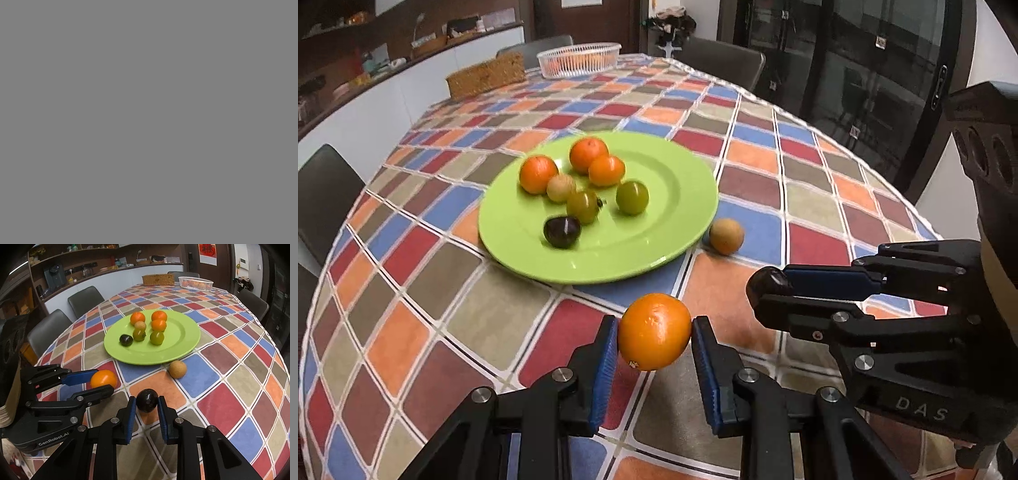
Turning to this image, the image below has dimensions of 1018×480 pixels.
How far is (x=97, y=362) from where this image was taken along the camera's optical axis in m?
0.217

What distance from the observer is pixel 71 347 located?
28.1 centimetres

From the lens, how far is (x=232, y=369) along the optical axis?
0.160 m

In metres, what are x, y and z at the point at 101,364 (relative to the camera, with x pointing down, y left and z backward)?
(-0.008, 0.091, -0.211)

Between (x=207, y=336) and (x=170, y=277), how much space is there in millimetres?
721

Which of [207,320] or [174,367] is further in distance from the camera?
[207,320]

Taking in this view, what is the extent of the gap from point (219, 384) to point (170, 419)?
0.118 meters

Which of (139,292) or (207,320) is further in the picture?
(139,292)

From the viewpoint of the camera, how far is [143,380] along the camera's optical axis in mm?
174

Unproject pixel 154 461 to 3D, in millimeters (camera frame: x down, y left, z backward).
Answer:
(110, -9, -99)

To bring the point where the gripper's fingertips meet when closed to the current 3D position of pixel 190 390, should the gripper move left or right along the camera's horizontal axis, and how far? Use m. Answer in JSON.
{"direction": "right", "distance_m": 0.063}

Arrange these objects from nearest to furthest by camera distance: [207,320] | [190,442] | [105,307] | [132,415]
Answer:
[190,442] < [132,415] < [207,320] < [105,307]

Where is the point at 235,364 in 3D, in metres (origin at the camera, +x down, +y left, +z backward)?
(-0.009, -0.173, -0.166)

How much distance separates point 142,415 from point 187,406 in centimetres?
6.2

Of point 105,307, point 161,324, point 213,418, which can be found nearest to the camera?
point 213,418

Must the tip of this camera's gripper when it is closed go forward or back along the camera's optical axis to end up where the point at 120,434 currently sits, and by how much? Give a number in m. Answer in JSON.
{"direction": "back", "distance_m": 0.061}

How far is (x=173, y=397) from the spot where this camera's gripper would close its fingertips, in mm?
42

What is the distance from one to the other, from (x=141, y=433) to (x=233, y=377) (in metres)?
0.173

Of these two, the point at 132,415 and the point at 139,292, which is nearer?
the point at 132,415

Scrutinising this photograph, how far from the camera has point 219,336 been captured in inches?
8.68

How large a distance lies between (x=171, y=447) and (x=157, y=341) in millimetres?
175

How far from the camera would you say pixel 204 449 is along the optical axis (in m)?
0.057

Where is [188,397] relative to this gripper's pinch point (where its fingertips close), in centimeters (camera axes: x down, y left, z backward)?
(0.4, -5.7, -1.7)

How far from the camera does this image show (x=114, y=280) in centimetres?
110.7

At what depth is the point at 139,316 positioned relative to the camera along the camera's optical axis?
25.2 cm

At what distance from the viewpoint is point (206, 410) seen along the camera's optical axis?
0.424 ft
